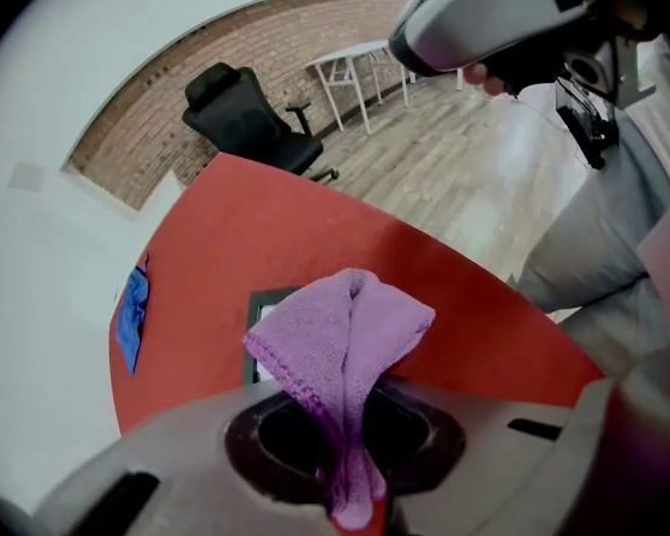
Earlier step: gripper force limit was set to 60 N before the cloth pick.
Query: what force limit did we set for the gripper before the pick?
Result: 60 N
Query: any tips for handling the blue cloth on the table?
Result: Pinch a raised fold from above and lift slowly, since it's soft and lies near the table edge.
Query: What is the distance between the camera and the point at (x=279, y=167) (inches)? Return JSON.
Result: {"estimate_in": 36.6}
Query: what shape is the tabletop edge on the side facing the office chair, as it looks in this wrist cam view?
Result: curved, with a corner
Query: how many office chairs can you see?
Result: one
